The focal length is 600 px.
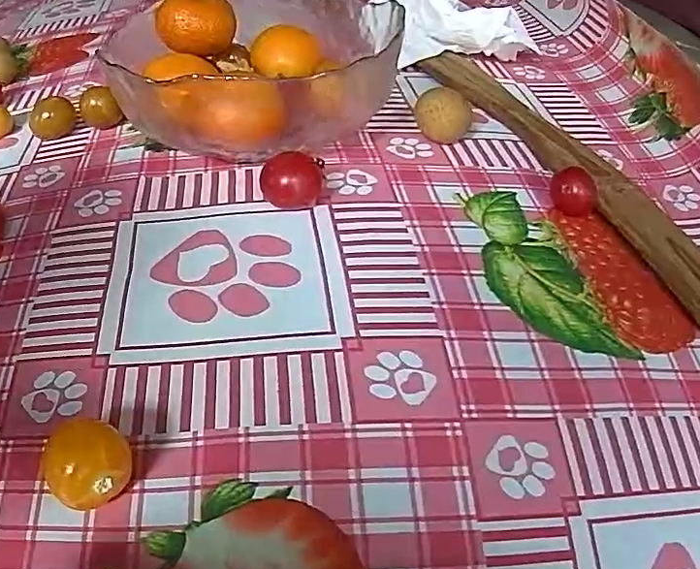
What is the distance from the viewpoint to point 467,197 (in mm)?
230

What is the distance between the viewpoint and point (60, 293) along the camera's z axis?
0.181m

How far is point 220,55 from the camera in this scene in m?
0.267

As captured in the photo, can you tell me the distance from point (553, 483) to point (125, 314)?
0.134 metres

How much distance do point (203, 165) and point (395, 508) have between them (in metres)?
0.161

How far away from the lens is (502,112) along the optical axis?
0.903 ft

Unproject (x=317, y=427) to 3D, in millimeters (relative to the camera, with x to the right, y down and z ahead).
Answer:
(-8, 37, 150)

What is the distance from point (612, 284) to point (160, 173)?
0.581ft

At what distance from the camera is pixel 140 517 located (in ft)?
0.420

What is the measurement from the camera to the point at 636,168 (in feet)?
0.864

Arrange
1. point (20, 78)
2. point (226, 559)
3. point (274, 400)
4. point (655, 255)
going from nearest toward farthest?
point (226, 559) < point (274, 400) < point (655, 255) < point (20, 78)

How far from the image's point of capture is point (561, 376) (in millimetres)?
171

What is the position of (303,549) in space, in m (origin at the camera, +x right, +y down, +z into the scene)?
(-0.009, 0.059, 0.126)

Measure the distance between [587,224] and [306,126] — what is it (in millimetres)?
113

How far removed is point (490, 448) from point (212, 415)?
7.4cm

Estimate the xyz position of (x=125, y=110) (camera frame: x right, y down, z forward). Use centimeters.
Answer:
(-8.4, -7.4, 22.3)

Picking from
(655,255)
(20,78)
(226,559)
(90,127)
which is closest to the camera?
(226,559)

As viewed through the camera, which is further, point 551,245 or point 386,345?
point 551,245

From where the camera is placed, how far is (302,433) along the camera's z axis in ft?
0.486

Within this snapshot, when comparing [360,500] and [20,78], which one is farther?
[20,78]

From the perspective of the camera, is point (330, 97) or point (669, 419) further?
point (330, 97)

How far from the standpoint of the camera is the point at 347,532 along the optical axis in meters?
0.130

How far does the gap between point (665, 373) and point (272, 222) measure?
143mm
